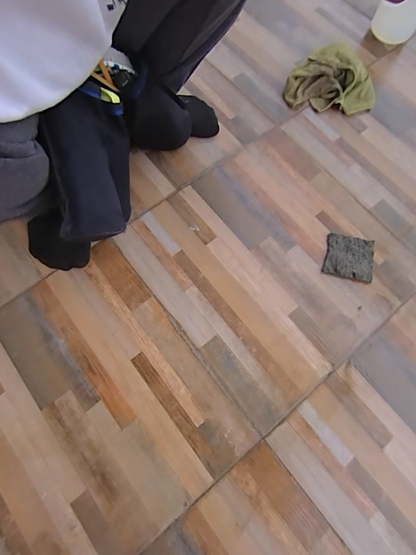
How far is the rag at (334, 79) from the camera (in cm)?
59.5
